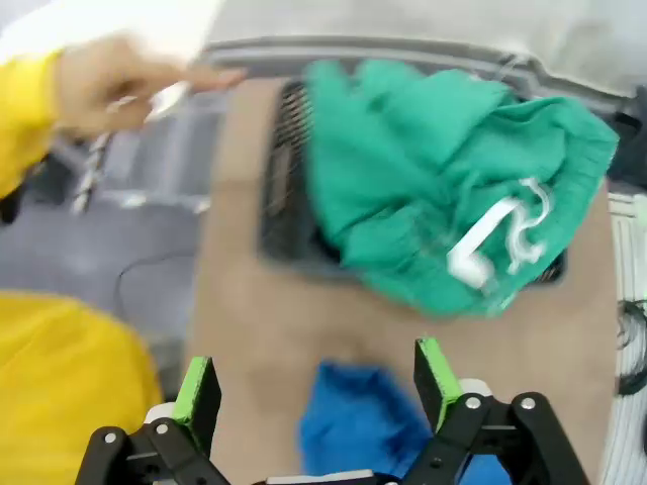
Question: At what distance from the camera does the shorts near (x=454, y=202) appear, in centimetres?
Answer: 27.4 cm

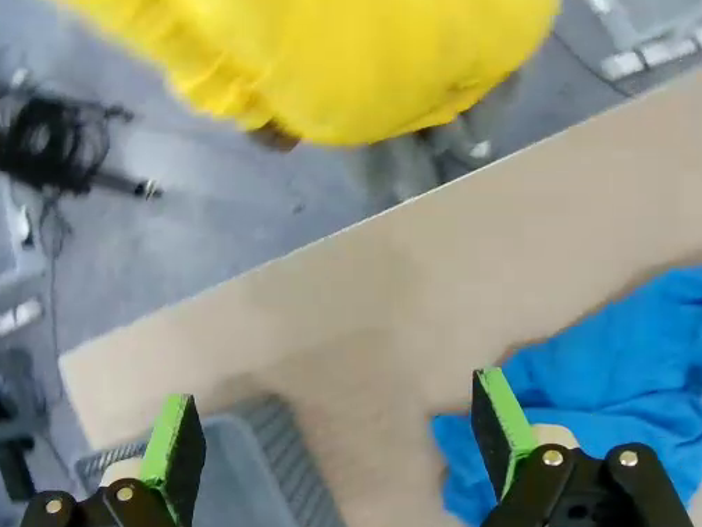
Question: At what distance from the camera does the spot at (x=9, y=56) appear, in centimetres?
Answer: 165.7 cm

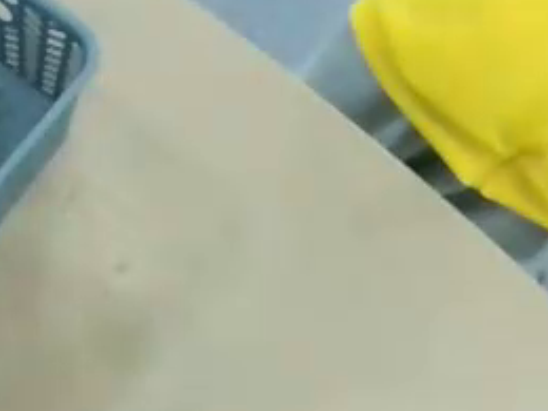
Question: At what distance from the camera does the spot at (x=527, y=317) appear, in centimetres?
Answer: 58.1 cm

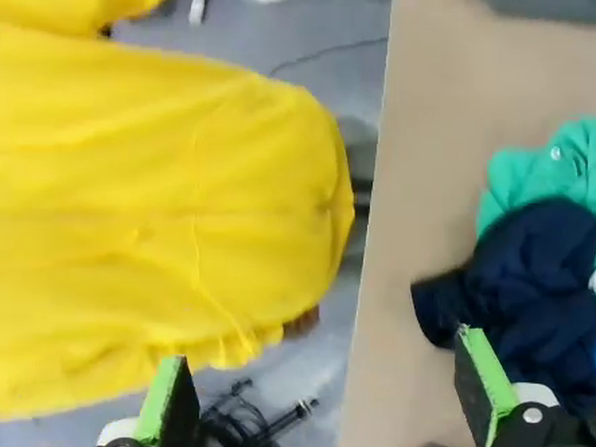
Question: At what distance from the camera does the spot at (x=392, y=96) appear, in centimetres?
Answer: 62.3 cm

